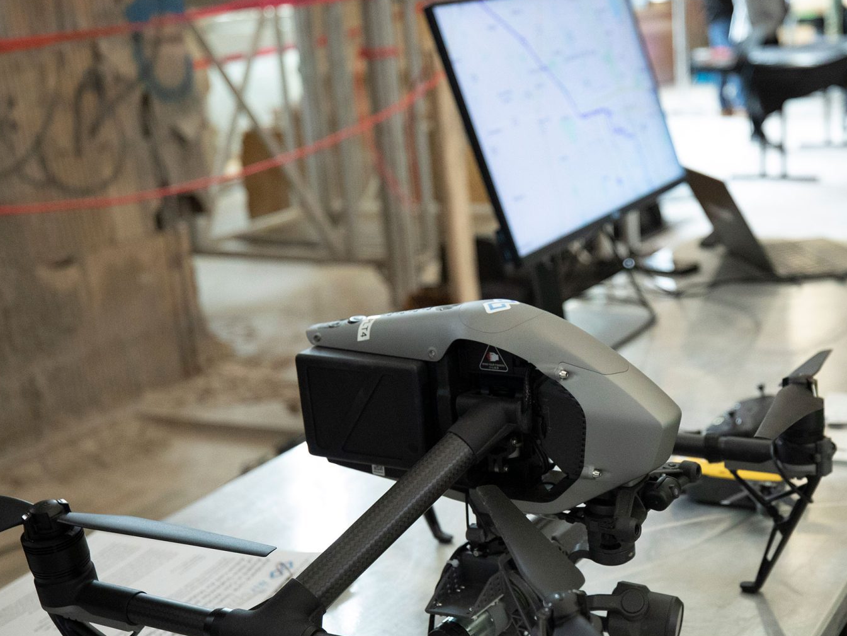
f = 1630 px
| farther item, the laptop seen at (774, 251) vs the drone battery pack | laptop |
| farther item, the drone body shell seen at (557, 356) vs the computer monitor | computer monitor |
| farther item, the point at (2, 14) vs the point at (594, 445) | point at (2, 14) |
